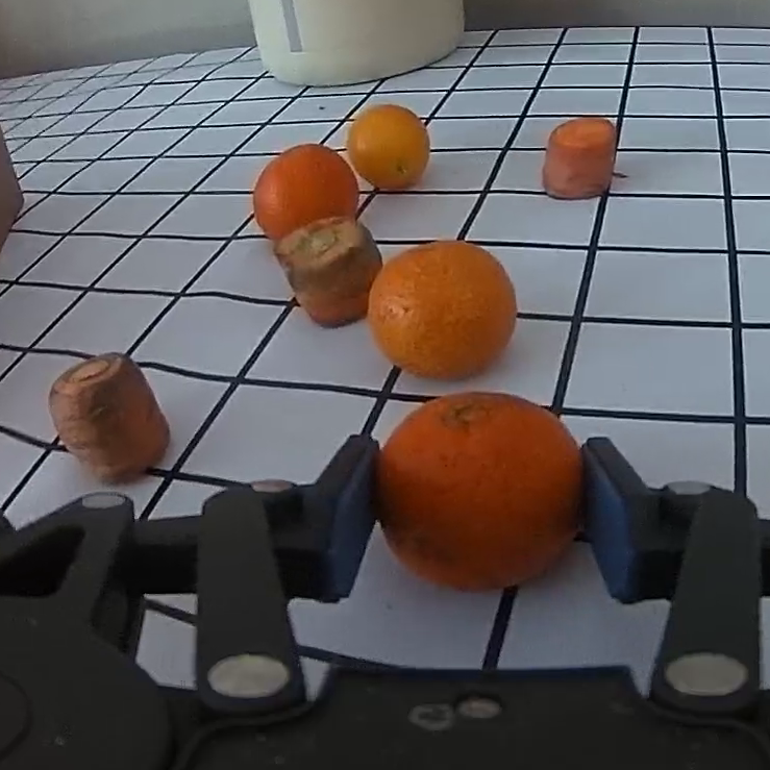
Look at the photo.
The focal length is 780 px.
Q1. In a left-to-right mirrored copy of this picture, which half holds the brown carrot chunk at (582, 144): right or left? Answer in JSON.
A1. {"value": "left"}

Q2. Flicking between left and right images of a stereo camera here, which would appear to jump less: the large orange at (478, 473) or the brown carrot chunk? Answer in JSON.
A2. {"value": "the brown carrot chunk"}

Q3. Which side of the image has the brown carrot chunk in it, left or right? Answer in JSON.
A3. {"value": "right"}

